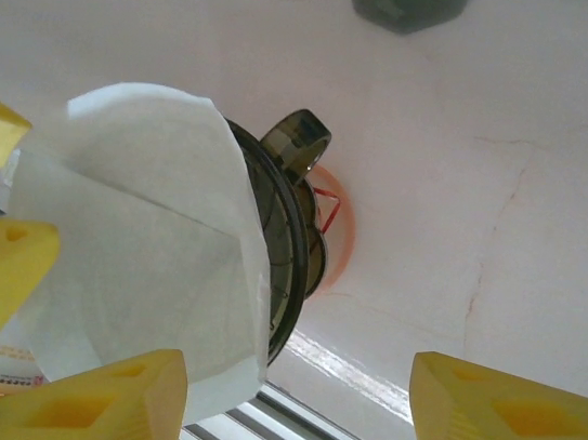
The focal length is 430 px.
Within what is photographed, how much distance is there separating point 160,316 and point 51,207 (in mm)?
53

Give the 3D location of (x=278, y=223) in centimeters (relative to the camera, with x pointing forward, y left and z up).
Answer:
(13.7, 0.5, -0.1)

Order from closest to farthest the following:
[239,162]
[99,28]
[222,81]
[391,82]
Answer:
[239,162] < [391,82] < [222,81] < [99,28]

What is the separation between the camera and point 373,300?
29.2 cm

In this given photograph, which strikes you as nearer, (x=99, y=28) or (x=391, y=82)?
(x=391, y=82)

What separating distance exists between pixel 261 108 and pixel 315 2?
0.08 metres

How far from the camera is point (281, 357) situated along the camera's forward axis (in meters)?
0.31

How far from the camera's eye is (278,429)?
1.021 feet

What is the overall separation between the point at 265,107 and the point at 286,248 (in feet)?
0.64

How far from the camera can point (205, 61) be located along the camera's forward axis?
31.9 centimetres

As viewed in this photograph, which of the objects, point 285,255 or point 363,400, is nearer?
point 285,255

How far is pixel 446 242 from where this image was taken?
0.28 m

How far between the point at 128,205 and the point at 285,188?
5.4 cm

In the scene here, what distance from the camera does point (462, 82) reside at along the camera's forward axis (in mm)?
276

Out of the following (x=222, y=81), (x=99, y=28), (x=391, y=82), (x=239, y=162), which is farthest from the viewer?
(x=99, y=28)

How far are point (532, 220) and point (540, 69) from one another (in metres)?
0.10

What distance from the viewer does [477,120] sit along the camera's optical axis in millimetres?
275

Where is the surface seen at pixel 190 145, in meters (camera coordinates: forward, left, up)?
(0.134, 0.033, 0.024)

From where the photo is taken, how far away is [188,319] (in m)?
0.14

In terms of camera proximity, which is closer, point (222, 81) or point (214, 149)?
point (214, 149)

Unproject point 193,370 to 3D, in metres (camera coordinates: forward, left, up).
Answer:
(0.137, 0.033, -0.049)

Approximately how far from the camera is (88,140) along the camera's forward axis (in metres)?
0.14

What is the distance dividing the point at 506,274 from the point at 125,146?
24.0 cm
